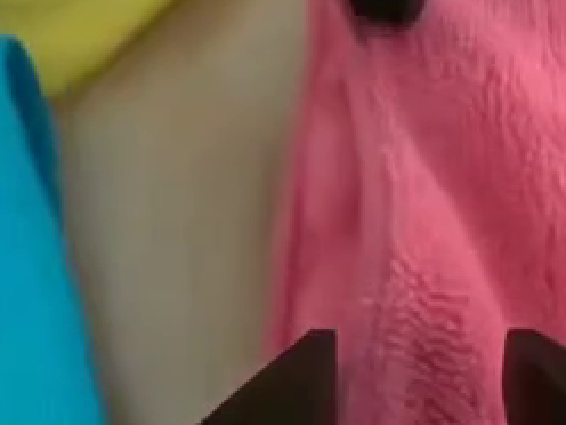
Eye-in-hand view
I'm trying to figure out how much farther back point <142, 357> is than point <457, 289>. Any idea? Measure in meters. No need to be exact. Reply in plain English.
The difference in camera distance, point <142, 357> minus point <457, 289>, is 0.03 meters.
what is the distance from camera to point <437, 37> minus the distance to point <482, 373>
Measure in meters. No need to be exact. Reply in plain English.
Point <437, 37> sits deeper in the scene than point <482, 373>, by 0.02 meters.
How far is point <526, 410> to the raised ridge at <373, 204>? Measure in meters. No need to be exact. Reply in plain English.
Between point <526, 410> and the raised ridge at <373, 204>, the distance is 0.05 meters.
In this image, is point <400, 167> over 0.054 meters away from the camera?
yes
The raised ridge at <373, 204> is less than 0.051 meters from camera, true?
no
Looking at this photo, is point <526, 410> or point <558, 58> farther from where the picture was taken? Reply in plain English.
Looking at point <526, 410> and point <558, 58>, the one further back is point <558, 58>.
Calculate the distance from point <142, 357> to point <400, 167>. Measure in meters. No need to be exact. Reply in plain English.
The distance from point <142, 357> to point <400, 167> is 0.07 meters.
